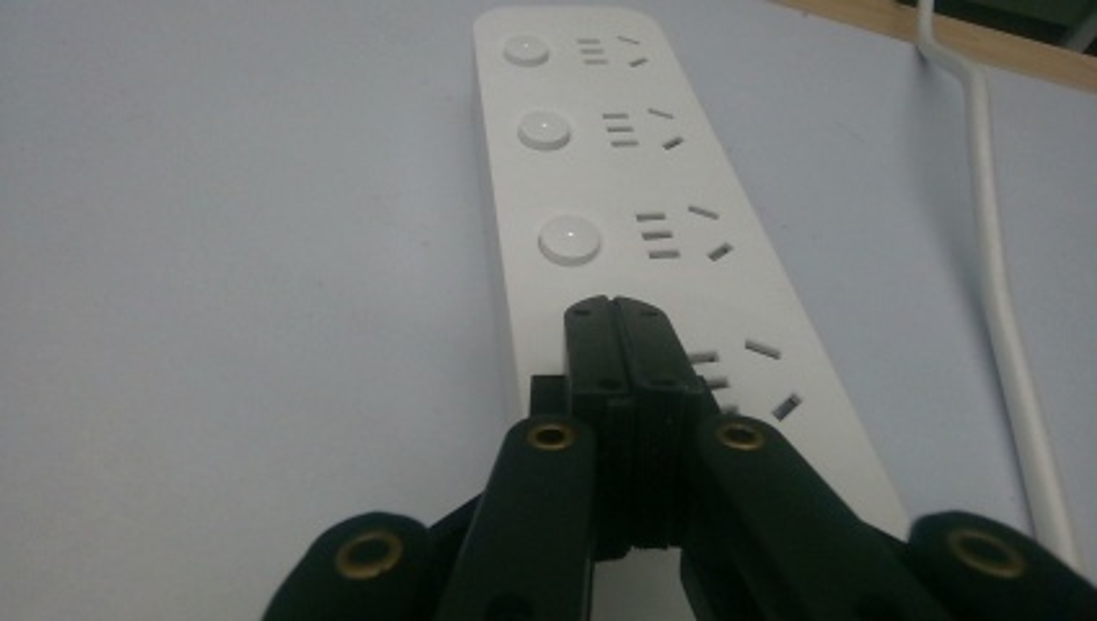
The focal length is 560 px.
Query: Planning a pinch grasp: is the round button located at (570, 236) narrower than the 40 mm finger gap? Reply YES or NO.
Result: YES
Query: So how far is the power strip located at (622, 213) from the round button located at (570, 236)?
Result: 18 mm
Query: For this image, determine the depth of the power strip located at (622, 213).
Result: 144 mm
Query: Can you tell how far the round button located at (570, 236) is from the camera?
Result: 135 mm
